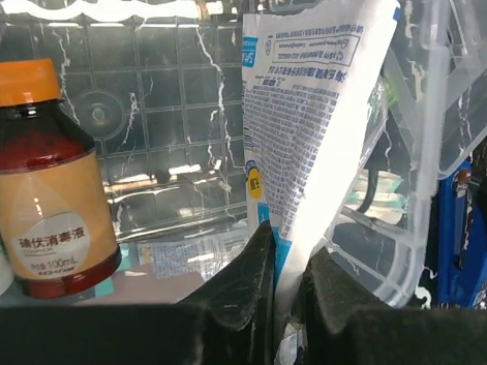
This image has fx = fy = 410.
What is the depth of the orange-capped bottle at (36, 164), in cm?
16.8
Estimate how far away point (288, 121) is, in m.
0.121
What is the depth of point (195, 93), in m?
0.228
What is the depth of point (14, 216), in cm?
16.0
